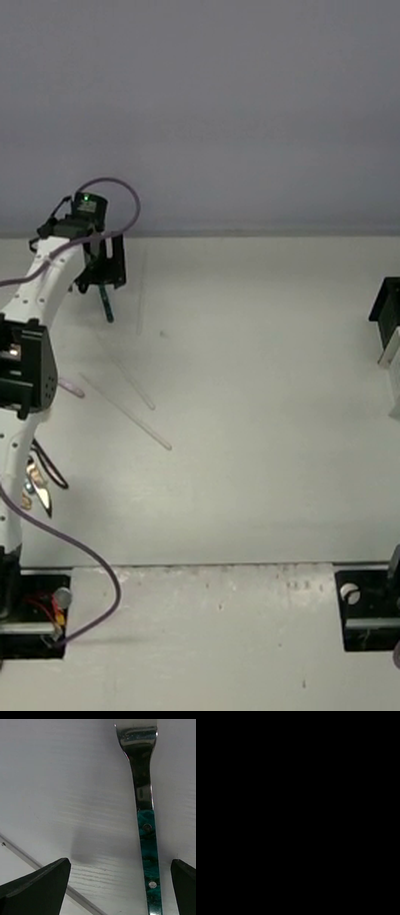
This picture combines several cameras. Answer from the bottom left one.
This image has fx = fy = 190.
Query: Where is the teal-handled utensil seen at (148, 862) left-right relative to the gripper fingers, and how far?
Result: right: 2.2 cm
